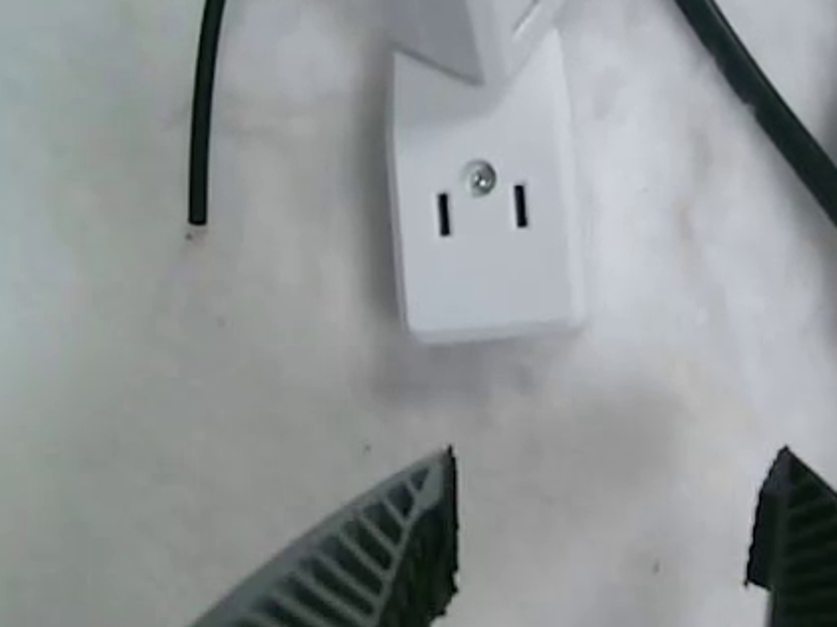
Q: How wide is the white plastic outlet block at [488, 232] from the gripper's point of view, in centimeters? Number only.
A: 2.8
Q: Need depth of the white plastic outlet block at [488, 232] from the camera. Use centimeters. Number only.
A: 13.6
